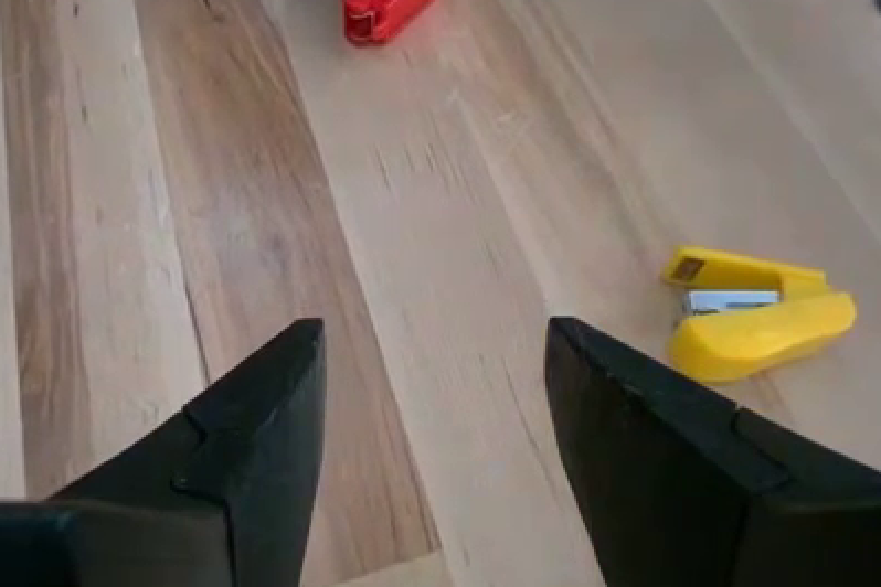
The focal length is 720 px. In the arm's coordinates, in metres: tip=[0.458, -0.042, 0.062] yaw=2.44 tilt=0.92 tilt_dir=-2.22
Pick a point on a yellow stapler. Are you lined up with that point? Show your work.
Yellow stapler: pixel (756, 312)
Spot straight below the gripper: (447, 451)
Gap right in the picture ≈ 0.070 m
Gap up in the picture ≈ 0.025 m
Picture right, in the arm's axes = (cos(yaw), sin(yaw)) = (cos(2.44), sin(2.44)) = (-0.764, 0.645)
Picture up, in the arm's axes = (-sin(yaw), cos(yaw)) = (-0.645, -0.764)
Move = gap right × picture right + gap up × picture up = 0.070 × (-0.764, 0.645) + 0.025 × (-0.645, -0.764) = (-0.070, 0.026) m
Target = tip + move = (0.458, -0.042) + (-0.070, 0.026) = (0.388, -0.016) m
Length of the move = √((-0.070)² + 0.026²) = 0.075 m
Lined up (within 0.02 m)? 0.075 ≥ 0.02, so no
